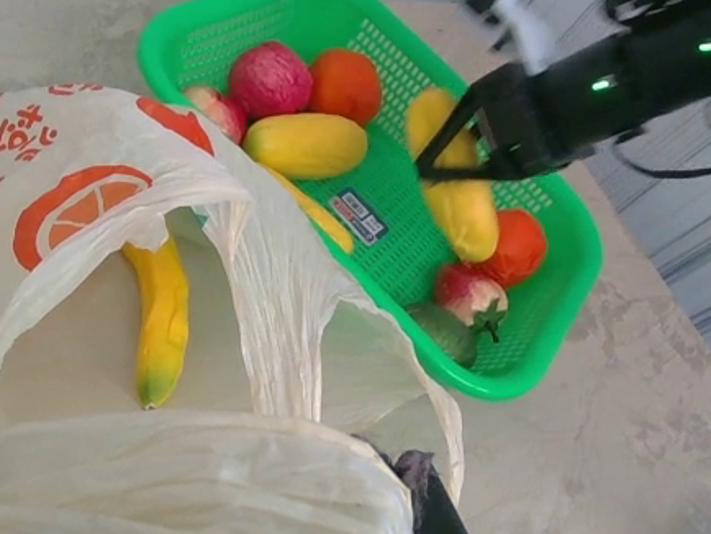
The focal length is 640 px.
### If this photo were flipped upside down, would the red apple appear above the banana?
no

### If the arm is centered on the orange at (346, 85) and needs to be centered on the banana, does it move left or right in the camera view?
left

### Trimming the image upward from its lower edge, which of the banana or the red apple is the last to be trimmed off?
the red apple

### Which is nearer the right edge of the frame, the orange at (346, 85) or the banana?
the orange

